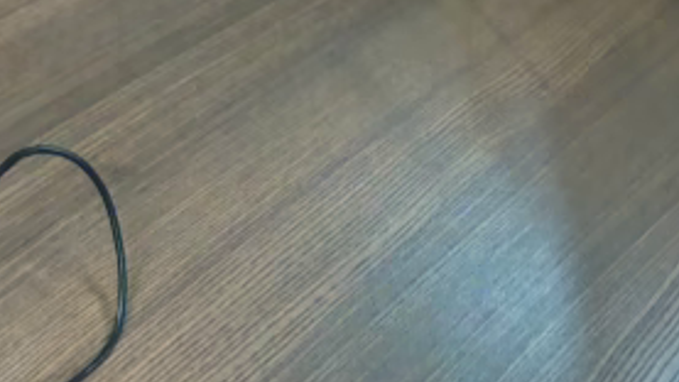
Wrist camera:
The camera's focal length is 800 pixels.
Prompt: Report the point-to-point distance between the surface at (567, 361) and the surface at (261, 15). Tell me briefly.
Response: 0.252 m

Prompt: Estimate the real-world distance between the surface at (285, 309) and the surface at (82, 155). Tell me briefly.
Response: 0.122 m

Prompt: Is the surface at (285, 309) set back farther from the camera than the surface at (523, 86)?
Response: No.

